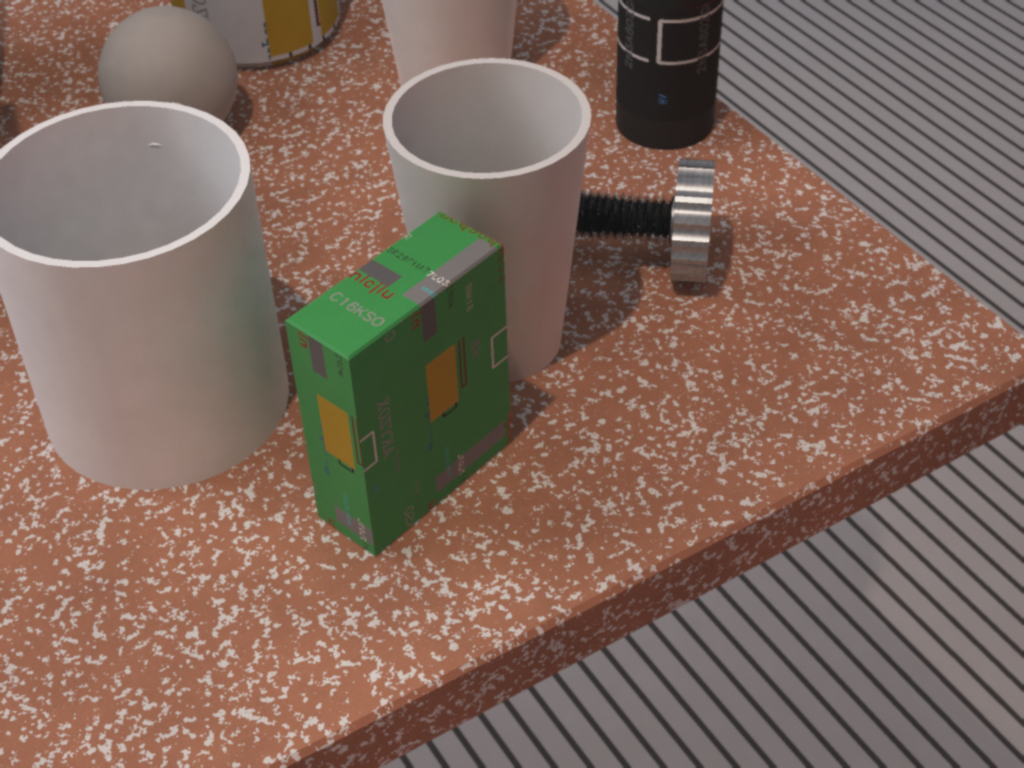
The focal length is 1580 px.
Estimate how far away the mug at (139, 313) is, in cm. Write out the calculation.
True size ≈ 13.5 cm
Endpoints: (103, 104), (170, 487)
Apparent size = √((170 - 103)² + (487 - 104)²) = 389 px
Depth = focal length × true size / apparent size = 1580 × 13.5 / 389 = 54.8 cm
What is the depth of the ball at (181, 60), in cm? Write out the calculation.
True size ≈ 5.6 cm
Endpoints: (102, 49), (236, 69)
Apparent size = √((236 - 102)² + (69 - 49)²) = 135 px
Depth = focal length × true size / apparent size = 1580 × 5.6 / 135 = 65.5 cm
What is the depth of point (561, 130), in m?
0.560
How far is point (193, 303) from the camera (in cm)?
50.8
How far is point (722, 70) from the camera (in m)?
2.244
